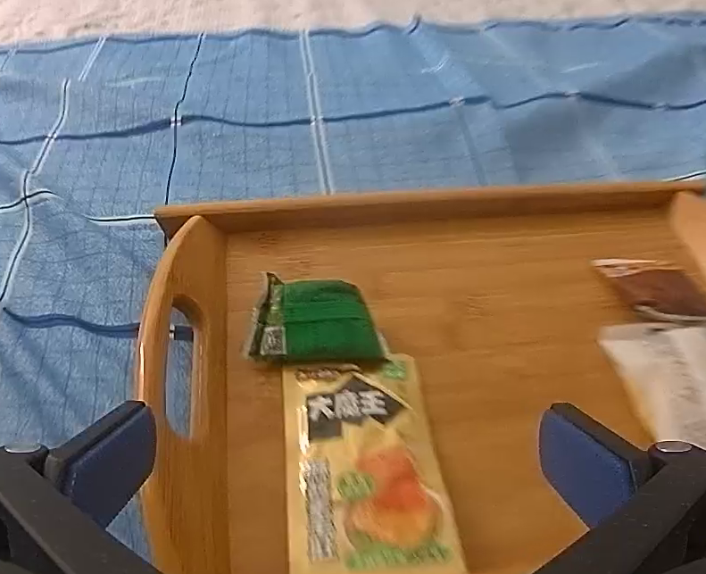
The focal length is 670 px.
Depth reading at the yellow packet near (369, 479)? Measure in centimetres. 26.9 cm.
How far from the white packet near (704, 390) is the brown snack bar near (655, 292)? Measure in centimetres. 8.0 cm.
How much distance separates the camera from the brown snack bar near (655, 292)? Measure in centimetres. 34.4 cm.
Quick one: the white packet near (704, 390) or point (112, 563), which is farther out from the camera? The white packet near (704, 390).
